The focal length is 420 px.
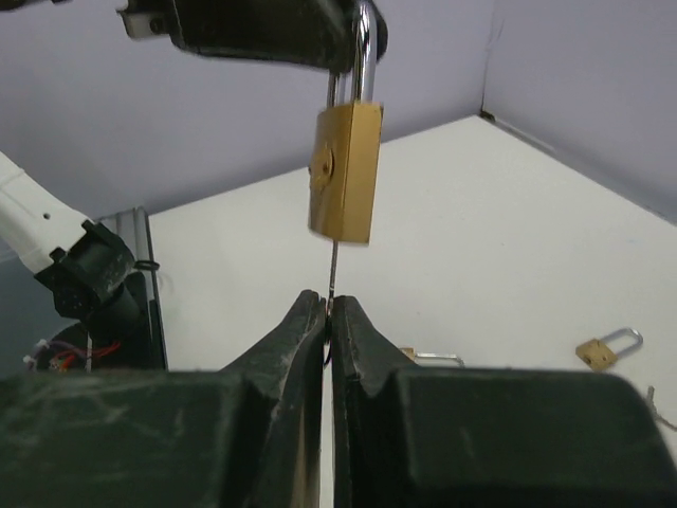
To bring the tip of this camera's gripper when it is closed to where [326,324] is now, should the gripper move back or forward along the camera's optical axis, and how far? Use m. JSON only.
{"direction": "back", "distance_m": 0.036}

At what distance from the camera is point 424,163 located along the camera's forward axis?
2.544 ft

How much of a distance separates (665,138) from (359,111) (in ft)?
2.23

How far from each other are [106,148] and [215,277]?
0.997ft

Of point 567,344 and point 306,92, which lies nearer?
point 567,344

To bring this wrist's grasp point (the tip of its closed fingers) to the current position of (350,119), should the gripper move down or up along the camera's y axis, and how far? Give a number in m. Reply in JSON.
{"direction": "up", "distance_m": 0.056}

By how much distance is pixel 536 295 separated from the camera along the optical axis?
513 mm

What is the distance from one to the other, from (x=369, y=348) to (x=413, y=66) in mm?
828

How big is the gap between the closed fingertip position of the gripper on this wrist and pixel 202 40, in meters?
0.12

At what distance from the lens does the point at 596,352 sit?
43.2 centimetres

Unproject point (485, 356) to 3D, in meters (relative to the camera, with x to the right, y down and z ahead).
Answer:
(0.165, 0.116, 0.457)

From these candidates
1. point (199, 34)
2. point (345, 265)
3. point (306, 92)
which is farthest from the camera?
point (306, 92)

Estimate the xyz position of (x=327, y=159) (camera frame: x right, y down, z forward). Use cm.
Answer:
(-0.3, -2.8, 12.9)

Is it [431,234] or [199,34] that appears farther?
[431,234]

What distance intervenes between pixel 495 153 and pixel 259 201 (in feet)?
1.47

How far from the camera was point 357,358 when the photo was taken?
3.37 inches

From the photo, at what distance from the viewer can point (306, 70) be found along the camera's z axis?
732 millimetres

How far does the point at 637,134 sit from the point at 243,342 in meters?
0.65

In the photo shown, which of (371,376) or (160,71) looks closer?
(371,376)

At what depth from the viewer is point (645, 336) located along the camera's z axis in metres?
0.45

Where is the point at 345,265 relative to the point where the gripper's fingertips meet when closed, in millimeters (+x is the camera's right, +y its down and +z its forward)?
(16, 2, 443)

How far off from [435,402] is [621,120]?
785 millimetres

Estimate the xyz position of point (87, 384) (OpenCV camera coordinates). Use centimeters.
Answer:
(-2.0, 1.1, 3.3)

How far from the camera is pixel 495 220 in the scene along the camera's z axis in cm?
63.0

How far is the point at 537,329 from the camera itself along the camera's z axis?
47.5 centimetres

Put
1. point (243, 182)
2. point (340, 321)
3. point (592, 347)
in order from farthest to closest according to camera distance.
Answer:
point (243, 182) → point (592, 347) → point (340, 321)

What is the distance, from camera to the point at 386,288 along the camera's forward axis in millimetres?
549
